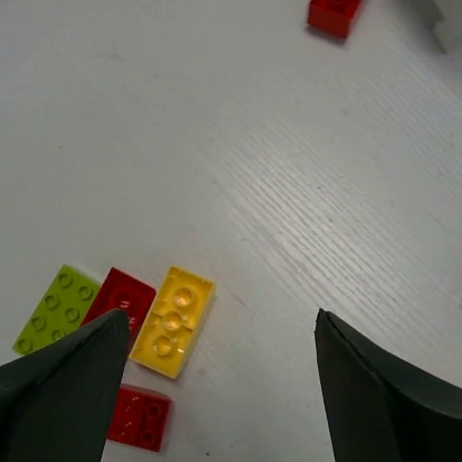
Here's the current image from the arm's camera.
Q1. Leave the leftmost of the two items and take the other. Which one gets taken, the lime brick located at column 57, row 310 or the yellow brick located at column 172, row 337?
A1. the yellow brick

Q2. To make the short red brick located at column 139, row 416's bounding box enclose the lime brick located at column 57, row 310 as well, do you extend it on the right or left side?
A2. left

